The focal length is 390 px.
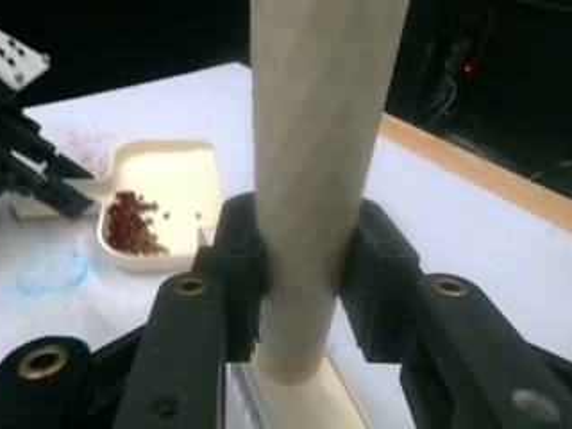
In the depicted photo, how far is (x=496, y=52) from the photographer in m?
1.72

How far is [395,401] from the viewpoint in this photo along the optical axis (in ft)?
0.74

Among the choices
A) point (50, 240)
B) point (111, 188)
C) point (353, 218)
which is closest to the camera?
point (353, 218)

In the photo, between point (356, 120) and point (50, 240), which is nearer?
point (356, 120)

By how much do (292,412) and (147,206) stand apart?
256 mm

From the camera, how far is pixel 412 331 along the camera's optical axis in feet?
0.24

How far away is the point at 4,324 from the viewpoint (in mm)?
246

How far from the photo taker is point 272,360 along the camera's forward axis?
12.6cm

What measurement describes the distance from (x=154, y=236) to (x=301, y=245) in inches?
10.13

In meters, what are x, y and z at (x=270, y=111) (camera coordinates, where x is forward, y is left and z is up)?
(0.067, 0.003, 0.018)

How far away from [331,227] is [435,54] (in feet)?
6.04

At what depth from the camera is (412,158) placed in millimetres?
457

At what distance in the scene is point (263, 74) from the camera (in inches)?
2.51

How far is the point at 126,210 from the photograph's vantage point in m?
0.33

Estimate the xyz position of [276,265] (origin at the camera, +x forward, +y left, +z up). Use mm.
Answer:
(89, 2, -12)

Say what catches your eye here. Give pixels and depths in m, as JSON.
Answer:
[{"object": "dustpan", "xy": [174, 179], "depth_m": 0.380}]

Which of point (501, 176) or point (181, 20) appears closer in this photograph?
point (501, 176)

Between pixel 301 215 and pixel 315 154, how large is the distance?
14 millimetres
